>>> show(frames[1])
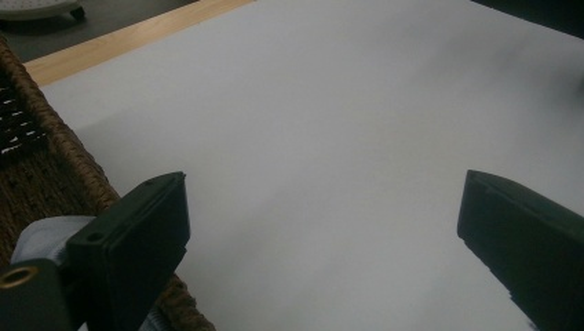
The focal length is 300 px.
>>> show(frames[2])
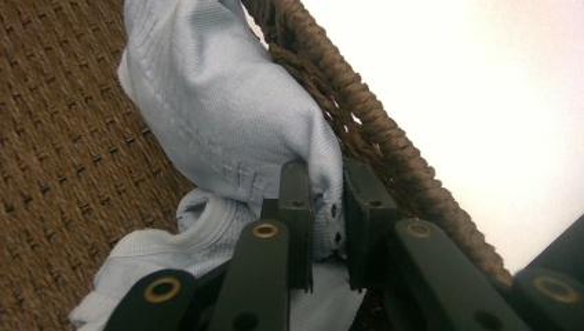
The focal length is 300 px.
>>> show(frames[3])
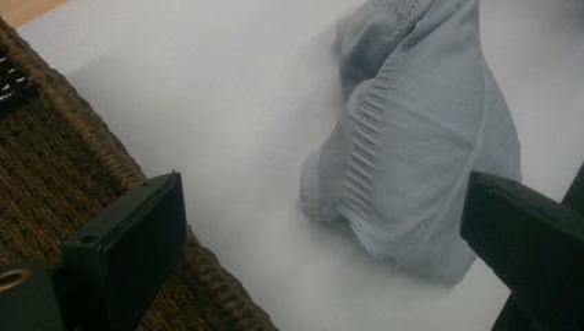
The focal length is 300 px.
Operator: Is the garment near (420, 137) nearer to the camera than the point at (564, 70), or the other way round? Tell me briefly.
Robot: the garment near (420, 137)
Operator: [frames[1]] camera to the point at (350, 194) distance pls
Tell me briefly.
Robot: Approximately 26.3 centimeters.
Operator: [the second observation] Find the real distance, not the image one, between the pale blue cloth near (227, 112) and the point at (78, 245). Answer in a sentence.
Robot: I get 15.6 centimeters.
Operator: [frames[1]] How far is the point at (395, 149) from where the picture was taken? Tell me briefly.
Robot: Roughly 29.8 centimeters from the viewpoint.
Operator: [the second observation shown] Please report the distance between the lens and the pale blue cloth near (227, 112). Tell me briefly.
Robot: Depth: 9.8 centimeters.
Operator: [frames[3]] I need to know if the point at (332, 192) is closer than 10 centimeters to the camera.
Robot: No.
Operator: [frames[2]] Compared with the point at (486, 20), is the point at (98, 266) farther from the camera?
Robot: No.
